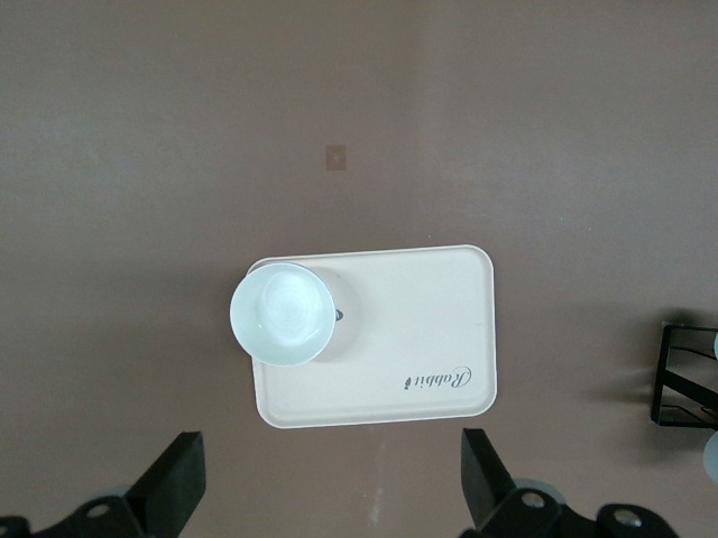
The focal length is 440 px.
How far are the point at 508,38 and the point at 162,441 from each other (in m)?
0.665

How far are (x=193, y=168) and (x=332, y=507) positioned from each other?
1.551 feet

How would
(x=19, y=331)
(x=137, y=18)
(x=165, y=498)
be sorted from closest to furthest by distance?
(x=165, y=498) → (x=137, y=18) → (x=19, y=331)

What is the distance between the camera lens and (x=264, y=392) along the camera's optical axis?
55.7 cm

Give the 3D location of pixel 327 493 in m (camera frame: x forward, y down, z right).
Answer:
(0.574, 0.292, -0.047)

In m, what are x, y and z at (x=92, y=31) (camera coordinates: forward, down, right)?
(0.511, -0.287, -0.320)

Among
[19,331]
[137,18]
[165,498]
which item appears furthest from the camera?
[19,331]

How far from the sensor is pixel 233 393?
0.560 meters

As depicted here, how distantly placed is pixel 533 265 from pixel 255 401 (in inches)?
15.51

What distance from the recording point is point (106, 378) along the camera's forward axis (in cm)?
55.8

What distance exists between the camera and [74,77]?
517mm

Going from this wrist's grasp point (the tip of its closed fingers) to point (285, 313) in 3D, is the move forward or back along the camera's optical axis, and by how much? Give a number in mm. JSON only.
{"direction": "forward", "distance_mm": 365}

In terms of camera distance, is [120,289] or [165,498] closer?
[165,498]

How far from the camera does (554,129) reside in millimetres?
522

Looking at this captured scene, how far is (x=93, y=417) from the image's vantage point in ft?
1.850

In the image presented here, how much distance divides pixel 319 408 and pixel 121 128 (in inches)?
16.70

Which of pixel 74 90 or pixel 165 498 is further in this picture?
pixel 74 90

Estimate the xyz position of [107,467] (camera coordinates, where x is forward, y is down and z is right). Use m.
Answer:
(0.571, 0.258, -0.339)

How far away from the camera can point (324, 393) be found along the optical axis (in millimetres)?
557

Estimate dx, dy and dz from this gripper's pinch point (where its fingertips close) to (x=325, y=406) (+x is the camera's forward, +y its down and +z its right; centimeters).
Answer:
(39.4, 10.8, -3.7)

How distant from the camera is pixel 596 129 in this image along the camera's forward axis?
0.522 m

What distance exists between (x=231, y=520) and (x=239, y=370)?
21.0cm

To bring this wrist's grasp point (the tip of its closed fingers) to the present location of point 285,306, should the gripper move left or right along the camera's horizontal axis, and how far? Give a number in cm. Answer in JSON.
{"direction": "left", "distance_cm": 8.3}

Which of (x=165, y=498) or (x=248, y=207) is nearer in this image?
(x=165, y=498)

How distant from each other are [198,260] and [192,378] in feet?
0.501

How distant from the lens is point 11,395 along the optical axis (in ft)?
1.841

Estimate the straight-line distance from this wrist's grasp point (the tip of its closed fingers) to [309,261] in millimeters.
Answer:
387
